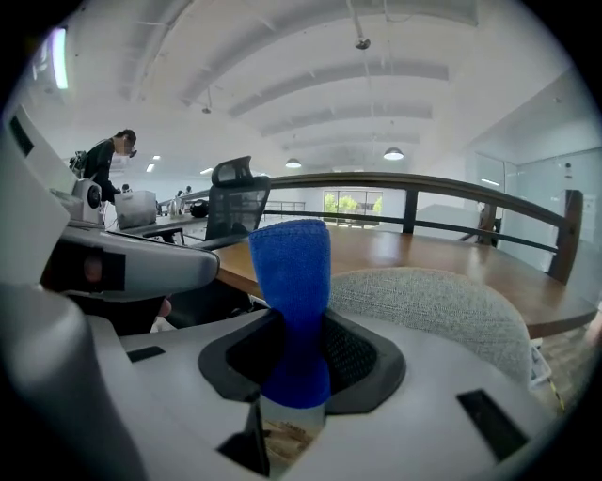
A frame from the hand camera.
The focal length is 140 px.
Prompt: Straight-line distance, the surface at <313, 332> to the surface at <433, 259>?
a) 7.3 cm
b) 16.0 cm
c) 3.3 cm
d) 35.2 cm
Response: d

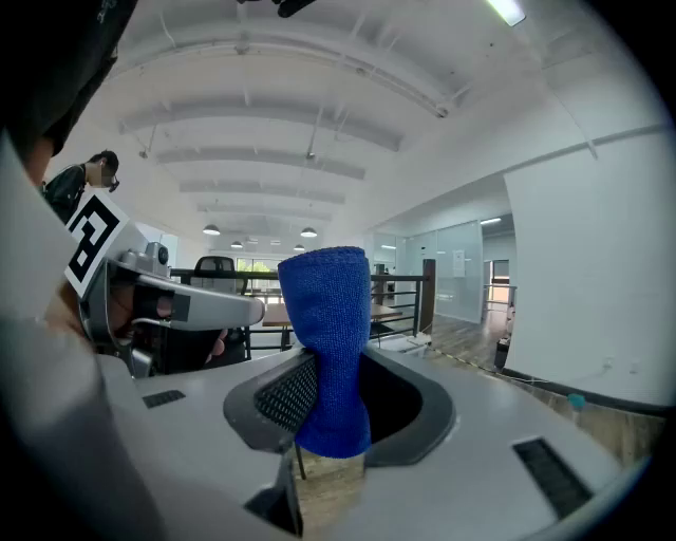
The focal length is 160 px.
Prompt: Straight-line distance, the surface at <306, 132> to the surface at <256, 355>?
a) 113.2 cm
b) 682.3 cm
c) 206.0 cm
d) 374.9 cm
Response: d

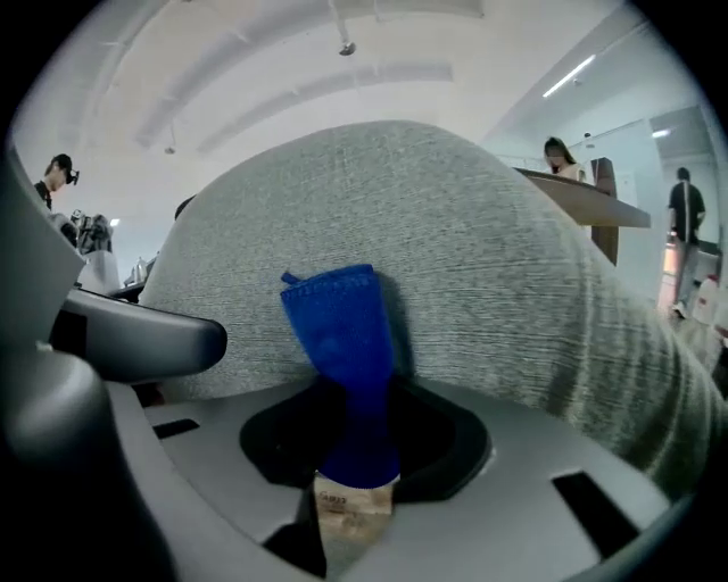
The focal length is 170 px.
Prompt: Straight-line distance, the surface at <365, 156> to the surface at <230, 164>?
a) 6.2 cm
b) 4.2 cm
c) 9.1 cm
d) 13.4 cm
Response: d

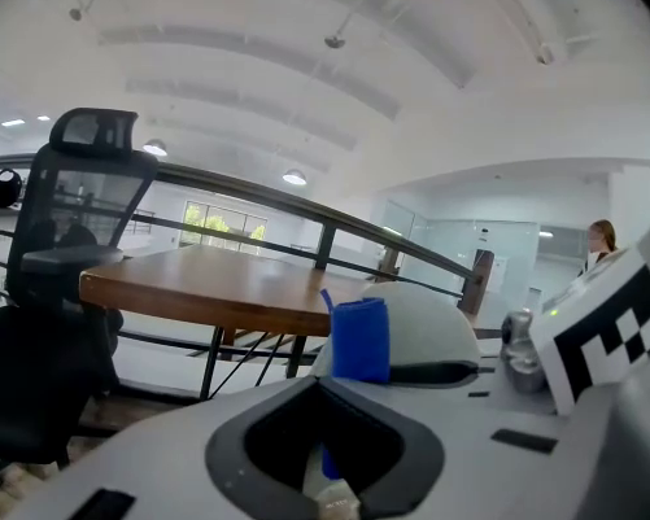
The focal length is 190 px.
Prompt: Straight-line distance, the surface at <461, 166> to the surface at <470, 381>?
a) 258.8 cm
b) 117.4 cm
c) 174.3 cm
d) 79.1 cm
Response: a

